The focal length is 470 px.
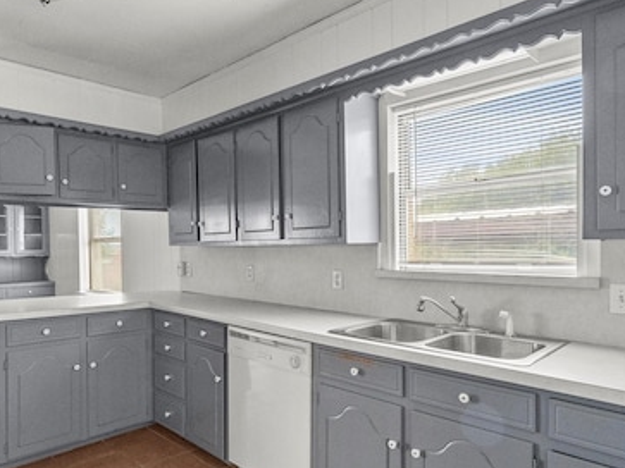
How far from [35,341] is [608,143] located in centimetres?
314

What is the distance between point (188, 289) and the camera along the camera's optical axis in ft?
13.5

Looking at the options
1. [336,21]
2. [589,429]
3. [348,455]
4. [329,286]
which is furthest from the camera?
[329,286]

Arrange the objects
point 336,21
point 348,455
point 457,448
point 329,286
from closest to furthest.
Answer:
point 457,448
point 348,455
point 336,21
point 329,286

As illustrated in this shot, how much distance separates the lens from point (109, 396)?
315 centimetres

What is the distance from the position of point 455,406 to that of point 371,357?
0.40 metres

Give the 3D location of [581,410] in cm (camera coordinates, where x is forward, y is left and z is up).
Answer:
(143, -80, -53)

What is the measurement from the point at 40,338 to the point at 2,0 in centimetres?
191

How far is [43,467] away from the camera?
2.79 m

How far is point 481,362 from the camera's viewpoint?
1.64 metres

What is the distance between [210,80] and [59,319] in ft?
6.28

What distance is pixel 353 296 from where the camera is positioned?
112 inches

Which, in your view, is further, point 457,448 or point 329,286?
point 329,286

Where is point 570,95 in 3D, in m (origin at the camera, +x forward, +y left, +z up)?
(2.10, -1.11, 0.60)

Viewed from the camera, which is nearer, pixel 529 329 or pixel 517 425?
pixel 517 425

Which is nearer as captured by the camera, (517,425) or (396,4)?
(517,425)

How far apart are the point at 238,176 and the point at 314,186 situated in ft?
2.44

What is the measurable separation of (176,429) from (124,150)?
211 centimetres

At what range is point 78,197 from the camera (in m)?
3.30

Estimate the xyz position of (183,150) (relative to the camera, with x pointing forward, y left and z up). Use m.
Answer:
(3.70, 1.04, 0.66)

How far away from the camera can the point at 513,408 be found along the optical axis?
5.14 feet

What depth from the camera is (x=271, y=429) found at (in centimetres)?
244

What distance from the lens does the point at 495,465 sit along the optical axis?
1.60 m
